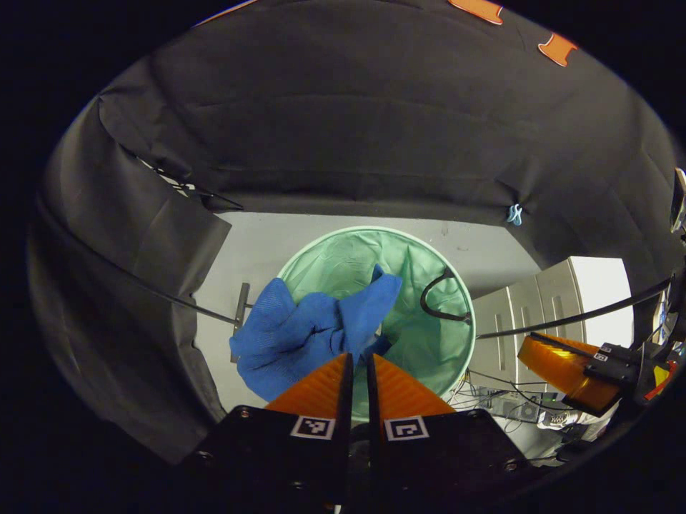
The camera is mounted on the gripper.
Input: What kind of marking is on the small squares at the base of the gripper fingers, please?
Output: Black-and-white square marker patterns
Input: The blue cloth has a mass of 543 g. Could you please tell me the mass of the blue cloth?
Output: 543 g
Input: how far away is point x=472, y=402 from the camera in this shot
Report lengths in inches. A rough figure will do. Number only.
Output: 23
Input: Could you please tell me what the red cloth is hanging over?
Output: The cloth is blue; it's hanging over a green basket.
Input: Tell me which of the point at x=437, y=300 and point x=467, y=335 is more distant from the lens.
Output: point at x=437, y=300
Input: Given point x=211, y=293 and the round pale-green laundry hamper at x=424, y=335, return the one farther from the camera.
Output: point x=211, y=293
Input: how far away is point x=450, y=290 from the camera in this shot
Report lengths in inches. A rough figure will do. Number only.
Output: 16
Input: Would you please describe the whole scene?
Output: A gripper with orange fingers is held over a round, pale green container with a blue cloth draped over its edge. Dark fabric surrounds much of the grey floor. To the right are a white drawer cabinet, some cables and another orange-fingered gripper.
